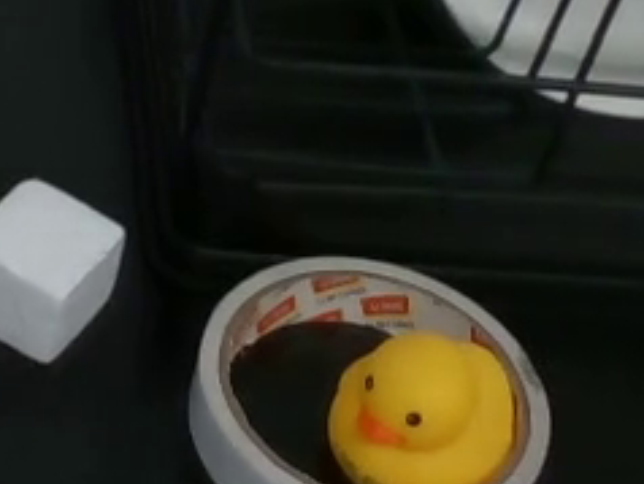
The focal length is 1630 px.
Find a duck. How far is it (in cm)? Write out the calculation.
Position in the image: (423, 412)
Edges: (328, 420), (515, 420)
Size in pixels = 515 − 328 = 187 px
Physical size ≈ 4.9 cm
Depth = focal length × physical size / size in pixels = 1630 × 4.9 / 187 = 42.7 cm
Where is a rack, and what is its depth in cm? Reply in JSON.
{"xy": [315, 106], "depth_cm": 54.6}
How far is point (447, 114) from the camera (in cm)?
55.4
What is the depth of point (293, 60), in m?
0.531
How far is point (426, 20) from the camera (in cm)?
59.4
